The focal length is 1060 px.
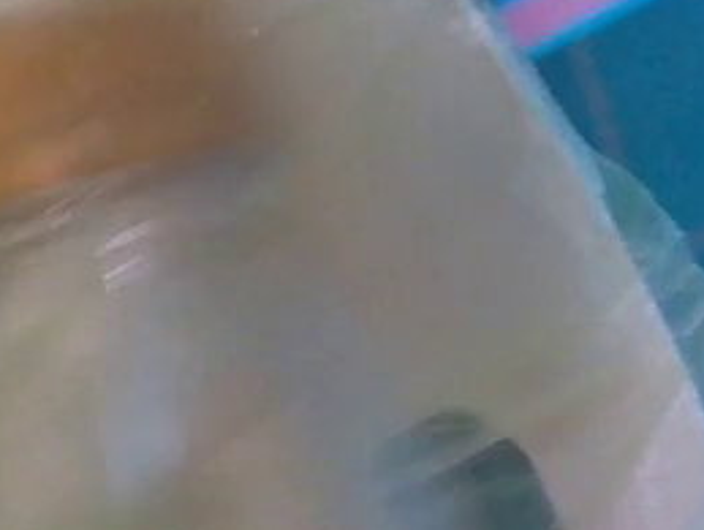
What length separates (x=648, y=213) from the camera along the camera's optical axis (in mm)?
233

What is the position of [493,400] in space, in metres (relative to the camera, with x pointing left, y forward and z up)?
(-0.020, 0.149, -0.019)

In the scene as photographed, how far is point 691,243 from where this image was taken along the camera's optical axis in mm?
228

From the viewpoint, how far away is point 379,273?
0.471ft

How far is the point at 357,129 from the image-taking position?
13.6 centimetres

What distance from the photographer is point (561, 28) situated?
0.239 meters

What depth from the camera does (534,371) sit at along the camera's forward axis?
14.6 cm

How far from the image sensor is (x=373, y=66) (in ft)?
0.431

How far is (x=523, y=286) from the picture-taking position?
0.141 m

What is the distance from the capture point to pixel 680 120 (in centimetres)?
22.7
